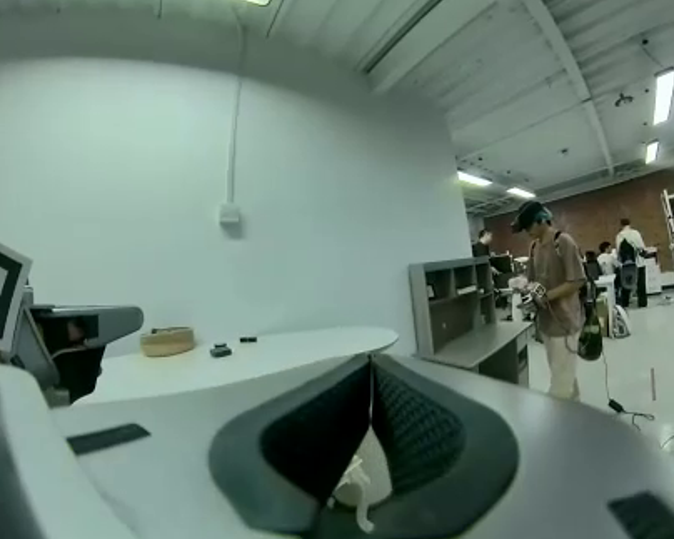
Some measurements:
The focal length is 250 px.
[request] Who's closer to the camera, the spot at x=401, y=179 or the spot at x=162, y=114? Reply in plain English.
[reply] It's the spot at x=162, y=114.
[request] From the camera's point of view, which is nearer: the spot at x=302, y=127 or the spot at x=171, y=287? Reply in plain English.
[reply] The spot at x=171, y=287, I think.
[request] Tell me the distance from the viewpoint to the spot at x=419, y=54. Reply in plain English.
[reply] The spot at x=419, y=54 sits about 1.22 meters away.
[request] Give the depth of the spot at x=429, y=191 relative to the camera. Reply in plain English.
[reply] 1.87 meters from the camera.
[request] Estimate the true distance between the spot at x=162, y=114 and the spot at x=302, y=127. Reply in plain English.
[reply] 0.76 meters
